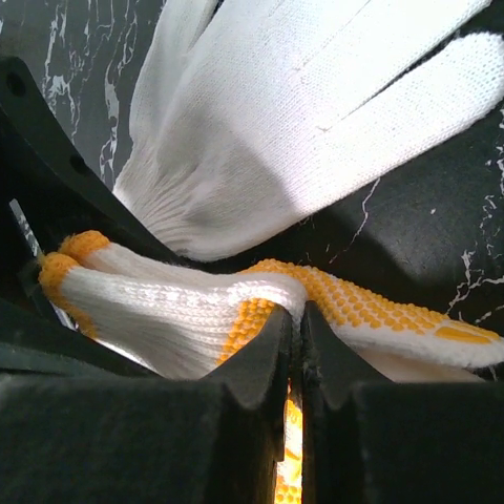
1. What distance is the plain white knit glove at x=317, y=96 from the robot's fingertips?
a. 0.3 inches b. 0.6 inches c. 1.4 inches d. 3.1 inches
d
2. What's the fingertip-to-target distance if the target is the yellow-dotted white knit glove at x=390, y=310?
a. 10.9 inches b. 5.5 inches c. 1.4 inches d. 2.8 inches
c
